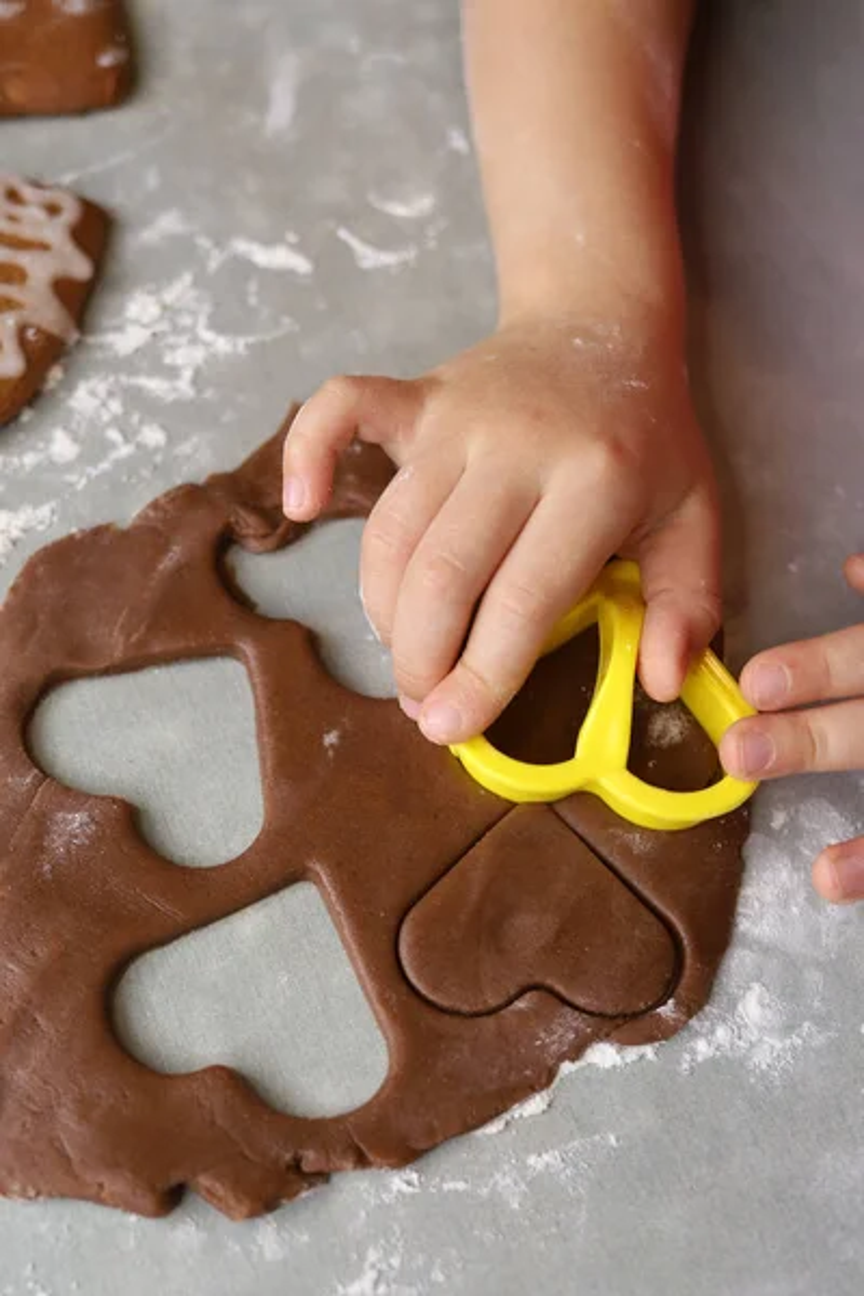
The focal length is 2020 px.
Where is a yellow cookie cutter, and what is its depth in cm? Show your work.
Pixel: (618, 722)
Edge pixels: (588, 791), (638, 569)
Size in the image = √((638 - 588)² + (791 - 569)²) = 228 px
Real size ≈ 4.8 cm
Depth = focal length · real size / size in the image = 2020 · 4.8 / 228 = 42.5 cm
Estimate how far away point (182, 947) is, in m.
0.426
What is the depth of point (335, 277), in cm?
51.0
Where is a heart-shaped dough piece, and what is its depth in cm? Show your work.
Pixel: (536, 927)
Edge pixels: (409, 912), (675, 947)
Size in the image = √((675 - 409)² + (947 - 912)²) = 268 px
Real size ≈ 5.6 cm
Depth = focal length · real size / size in the image = 2020 · 5.6 / 268 = 42.2 cm
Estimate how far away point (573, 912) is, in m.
0.424
